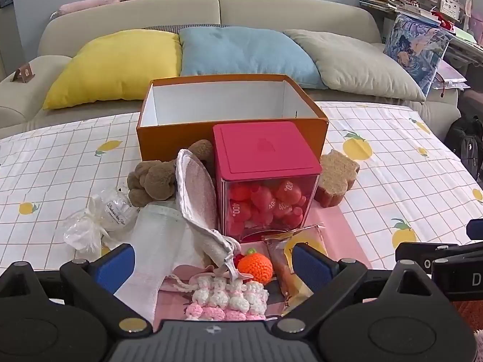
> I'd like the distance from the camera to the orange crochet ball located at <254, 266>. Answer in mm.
~287 mm.
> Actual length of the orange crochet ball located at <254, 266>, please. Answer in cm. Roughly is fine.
~4 cm.
